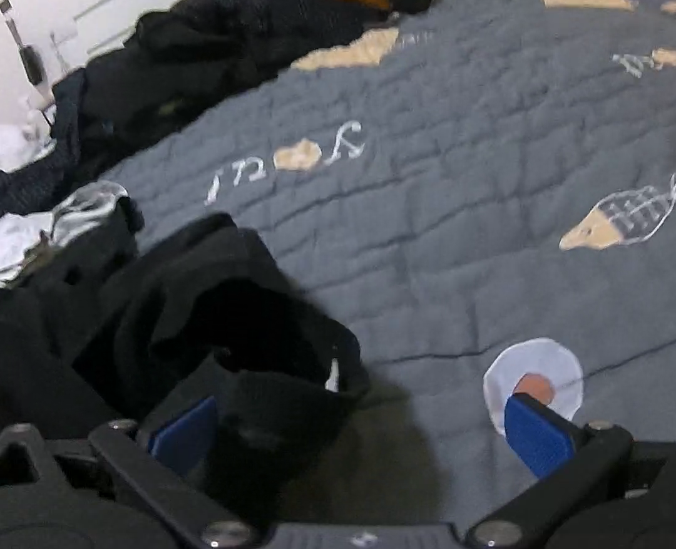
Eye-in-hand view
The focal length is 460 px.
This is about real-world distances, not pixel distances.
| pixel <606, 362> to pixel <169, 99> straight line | 742 mm |
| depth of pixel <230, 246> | 279 mm |
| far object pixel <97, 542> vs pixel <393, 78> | pixel <393, 78> |
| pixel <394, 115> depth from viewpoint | 536 mm |
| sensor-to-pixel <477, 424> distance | 244 mm |
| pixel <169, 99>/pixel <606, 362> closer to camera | pixel <606, 362> |
